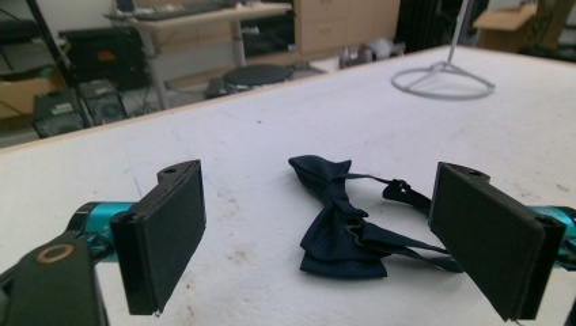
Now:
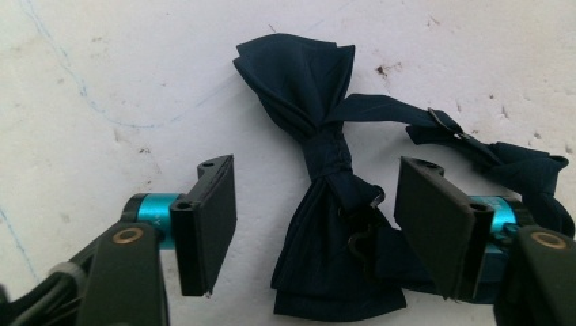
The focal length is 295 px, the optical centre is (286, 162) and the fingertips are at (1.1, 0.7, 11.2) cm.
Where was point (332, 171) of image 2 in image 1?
[337, 198]
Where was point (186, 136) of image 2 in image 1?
[256, 196]
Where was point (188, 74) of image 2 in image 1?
[261, 173]
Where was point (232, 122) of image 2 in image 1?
[283, 191]
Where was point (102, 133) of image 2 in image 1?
[211, 193]
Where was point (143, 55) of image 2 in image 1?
[239, 165]
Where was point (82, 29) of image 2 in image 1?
[210, 156]
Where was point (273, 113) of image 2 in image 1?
[305, 181]
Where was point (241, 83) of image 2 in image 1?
[290, 177]
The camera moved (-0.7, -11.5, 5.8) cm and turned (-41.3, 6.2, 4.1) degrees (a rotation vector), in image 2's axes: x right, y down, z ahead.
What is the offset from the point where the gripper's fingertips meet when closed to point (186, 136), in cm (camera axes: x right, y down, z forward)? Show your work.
Match in image 1: (256, 196)
Lens distortion: small
Without the rotation = (256, 196) rotated by (41.3, -6.2, -4.1) degrees = (206, -40)
Disparity in y = -40 - 136 = -176 px
Pixels from centre = -40 - 162 = -202 px
Depth = (focal length * move down - pixels from centre * move ahead) / disparity = (295 * (-11.5) - (-202) * 5.8) / (-176) = (-3392.5 - (-1171.6)) / (-176) = -2220.9 / (-176) = 12.6 cm
Right of the camera = (x - centre x) * depth / focal length = (186 - 286) * 12.6 / 295 = -4.3 cm
Down from the camera = (y - centre y) * depth / focal length = (136 - 162) * 12.6 / 295 = -1.1 cm
Offset = (right, down, depth) - fingertips = (-4.3, -1.1, 12.6) - (1.1, 0.7, 11.2) = (-5.4, -1.8, 1.4) cm
Between the fingers? no
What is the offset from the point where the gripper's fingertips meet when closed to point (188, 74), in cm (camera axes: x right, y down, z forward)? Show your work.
Match in image 1: (261, 173)
Lens distortion: small
Without the rotation = (261, 173) rotated by (41.3, -6.2, -4.1) degrees = (206, -76)
Disparity in y = -76 - 74 = -150 px
Pixels from centre = -76 - 162 = -238 px
Depth = (focal length * move down - pixels from centre * move ahead) / disparity = (295 * (-11.5) - (-238) * 5.8) / (-150) = (-3392.5 - (-1380.4)) / (-150) = -2012.1 / (-150) = 13.4 cm
Right of the camera = (x - centre x) * depth / focal length = (188 - 286) * 13.4 / 295 = -4.5 cm
Down from the camera = (y - centre y) * depth / focal length = (74 - 162) * 13.4 / 295 = -4.0 cm
Offset = (right, down, depth) - fingertips = (-4.5, -4.0, 13.4) - (1.1, 0.7, 11.2) = (-5.6, -4.7, 2.2) cm
Between the fingers? no
